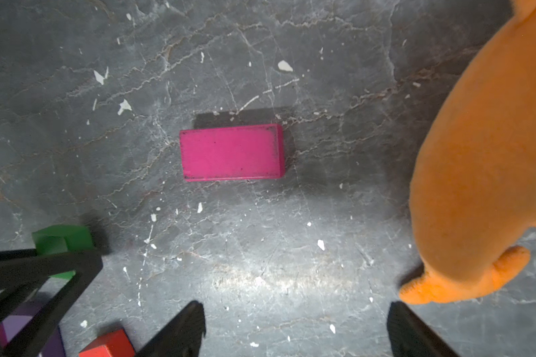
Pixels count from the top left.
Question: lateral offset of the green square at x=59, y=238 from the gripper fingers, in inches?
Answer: left: 6.1in

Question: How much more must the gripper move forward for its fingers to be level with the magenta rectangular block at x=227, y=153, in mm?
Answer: approx. 62mm

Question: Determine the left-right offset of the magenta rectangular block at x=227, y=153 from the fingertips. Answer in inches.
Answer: left: 1.7in

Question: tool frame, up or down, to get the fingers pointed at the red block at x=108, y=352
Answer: down

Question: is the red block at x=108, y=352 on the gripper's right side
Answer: nope

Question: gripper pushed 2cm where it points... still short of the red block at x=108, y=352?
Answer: yep

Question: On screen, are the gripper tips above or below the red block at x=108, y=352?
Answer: above

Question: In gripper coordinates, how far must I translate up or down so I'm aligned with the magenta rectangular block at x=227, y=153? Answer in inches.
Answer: up: 1.7in

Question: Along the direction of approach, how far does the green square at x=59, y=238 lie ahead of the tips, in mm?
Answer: approx. 49mm

